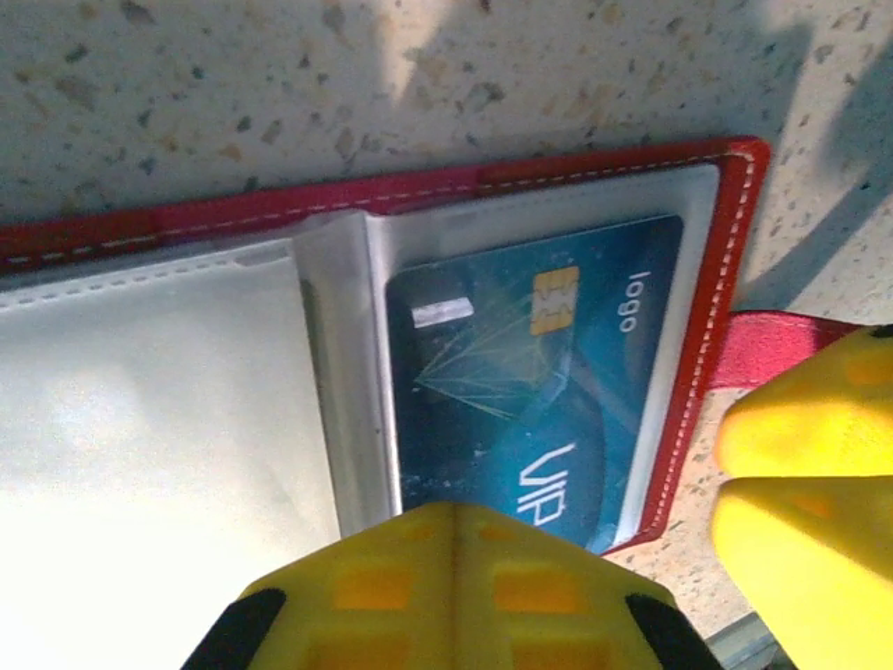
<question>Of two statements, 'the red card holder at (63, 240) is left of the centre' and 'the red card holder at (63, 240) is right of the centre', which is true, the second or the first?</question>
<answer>The first.</answer>
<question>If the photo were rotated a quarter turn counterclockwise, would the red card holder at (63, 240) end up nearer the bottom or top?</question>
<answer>Bottom.</answer>
